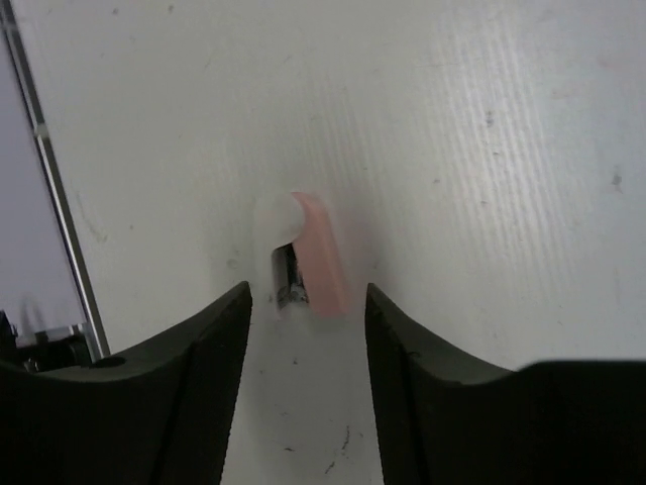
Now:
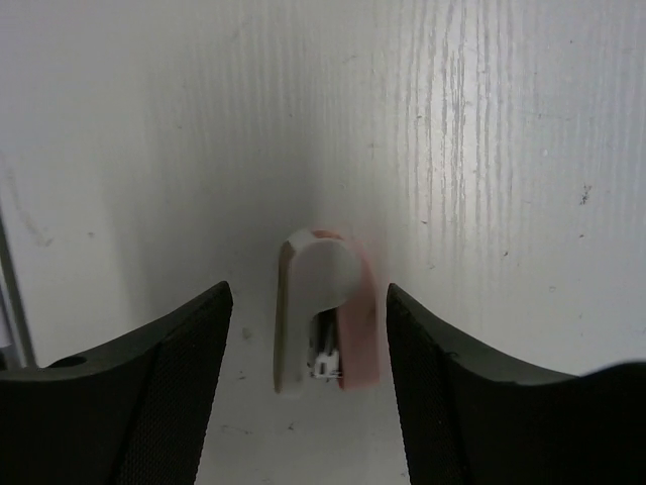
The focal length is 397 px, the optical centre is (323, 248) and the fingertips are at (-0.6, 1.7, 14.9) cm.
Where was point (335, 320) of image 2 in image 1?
[294, 254]
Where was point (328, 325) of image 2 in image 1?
[293, 261]
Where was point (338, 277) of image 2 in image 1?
[287, 221]
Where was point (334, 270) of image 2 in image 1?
[284, 214]
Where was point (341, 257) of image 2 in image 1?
[287, 205]
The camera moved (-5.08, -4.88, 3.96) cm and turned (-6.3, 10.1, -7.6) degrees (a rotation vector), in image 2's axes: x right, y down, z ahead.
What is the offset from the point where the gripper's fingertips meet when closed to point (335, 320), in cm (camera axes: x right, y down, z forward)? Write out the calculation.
In image 1: (294, 254)
Lens distortion: small
Corrected for the turn = (294, 254) rotated by (6.3, -10.1, 7.6) degrees = (224, 201)
Disparity in y = 201 - 320 = -119 px
Pixels from centre = 201 - 248 = -47 px
Depth = (focal length * move down - pixels from centre * move ahead) / disparity = (397 * (-4.88) - (-47) * 3.96) / (-119) = (-1937.36 - (-186.12)) / (-119) = -1751.24 / (-119) = 14.7 cm
Right of the camera = (x - centre x) * depth / focal length = (335 - 323) * 14.7 / 397 = 0.4 cm
Down from the camera = (y - centre y) * depth / focal length = (320 - 248) * 14.7 / 397 = 2.7 cm
From the fingertips = (right, down, depth) - fingertips = (0.4, 2.7, 14.7) - (-0.6, 1.7, 14.9) = (1.0, 1.0, -0.2) cm
Would closing now pinch that exact spot? yes
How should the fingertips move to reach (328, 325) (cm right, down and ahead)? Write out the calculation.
In image 1: (293, 261)
Lens distortion: small
Corrected for the turn = (293, 261) rotated by (6.3, -10.1, 7.6) degrees = (222, 208)
Disparity in y = 208 - 325 = -117 px
Pixels from centre = 208 - 248 = -40 px
Depth = (focal length * move down - pixels from centre * move ahead) / disparity = (397 * (-4.88) - (-40) * 3.96) / (-117) = (-1937.36 - (-158.4)) / (-117) = -1778.96 / (-117) = 15.2 cm
Right of the camera = (x - centre x) * depth / focal length = (328 - 323) * 15.2 / 397 = 0.2 cm
Down from the camera = (y - centre y) * depth / focal length = (325 - 248) * 15.2 / 397 = 2.9 cm
From the fingertips = (right, down, depth) - fingertips = (0.2, 2.9, 15.2) - (-0.6, 1.7, 14.9) = (0.8, 1.2, 0.3) cm
Would closing now pinch that exact spot? maybe
